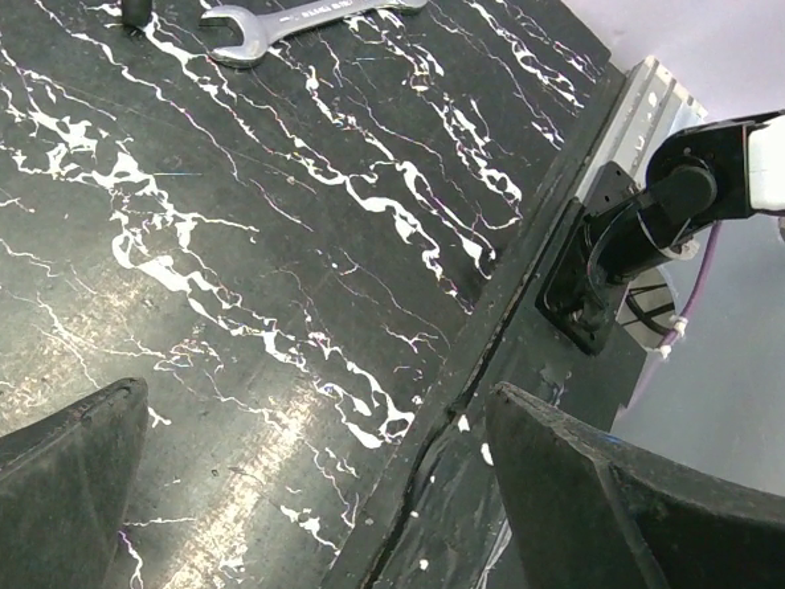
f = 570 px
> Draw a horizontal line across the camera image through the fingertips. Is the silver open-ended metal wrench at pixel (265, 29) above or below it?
Above.
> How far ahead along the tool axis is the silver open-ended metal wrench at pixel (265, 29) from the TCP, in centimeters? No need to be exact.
35
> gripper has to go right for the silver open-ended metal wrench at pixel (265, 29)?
No.
